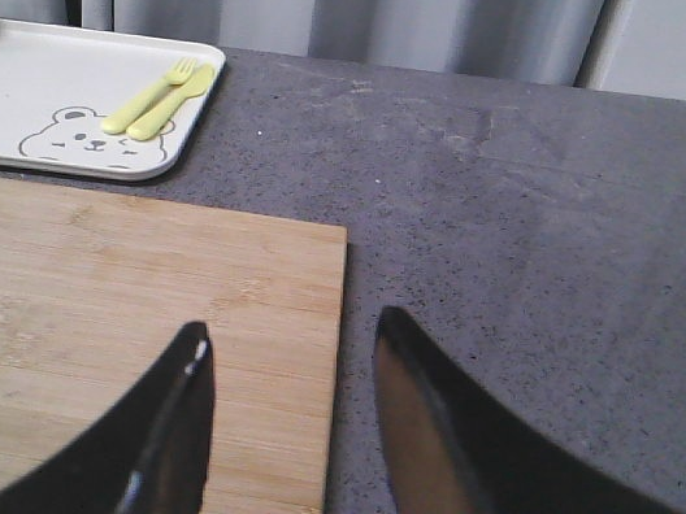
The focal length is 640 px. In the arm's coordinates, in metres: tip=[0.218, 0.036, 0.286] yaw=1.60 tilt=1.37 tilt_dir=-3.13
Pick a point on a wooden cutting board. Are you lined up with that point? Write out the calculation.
Wooden cutting board: at (29, 299)
Where the gripper would land if it went straight down: below the picture
Offset right in the picture ≈ -0.139 m
Offset up in the picture ≈ 0.183 m
Picture right, in the arm's axes = (cos(yaw), sin(yaw)) = (cos(1.60), sin(1.60)) = (-0.029, 1.000)
Picture up, in the arm's axes = (-sin(yaw), cos(yaw)) = (-1.000, -0.029)
Move = offset right * picture right + offset up * picture up = -0.139 * (-0.029, 1.000) + 0.183 * (-1.000, -0.029) = (-0.179, -0.144) m
Goal = tip + move = (0.218, 0.036) + (-0.179, -0.144) = (0.039, -0.108) m
Length of the move = sqrt((-0.179)^2 + (-0.144)^2) = 0.230 m
Lined up (within 0.02 m)? 0.230 >= 0.02, so no
